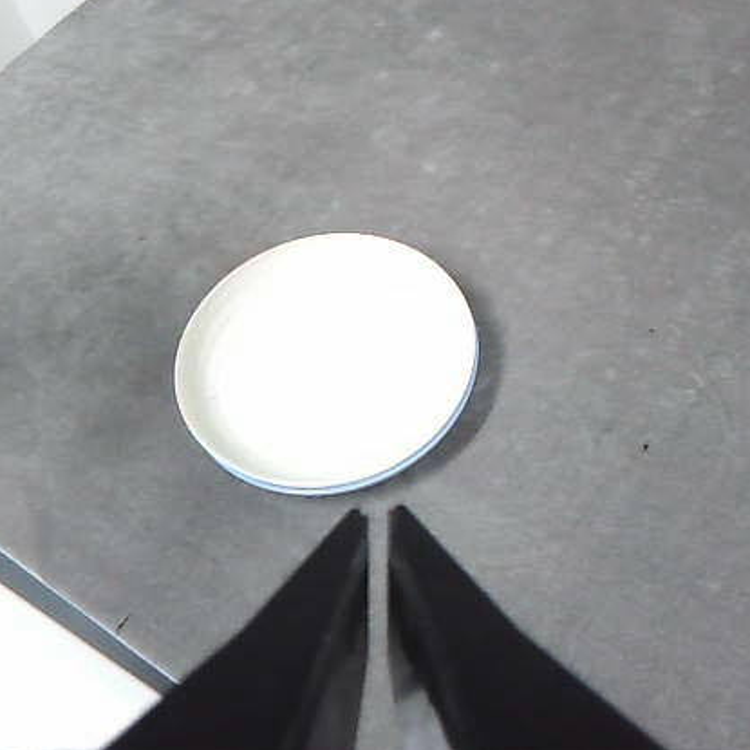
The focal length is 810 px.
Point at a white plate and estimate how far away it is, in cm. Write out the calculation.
Location: (326, 360)
Edge pixels: (192, 431), (462, 296)
Size in pixels = √((462 − 192)² + (431 − 296)²) = 302 px
Real size ≈ 20.0 cm
Depth = focal length × real size ÷ size in pixels = 810 × 20.0 ÷ 302 = 53.6 cm
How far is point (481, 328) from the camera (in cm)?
56.2
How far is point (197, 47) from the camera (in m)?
0.819
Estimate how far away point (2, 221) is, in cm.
72.1
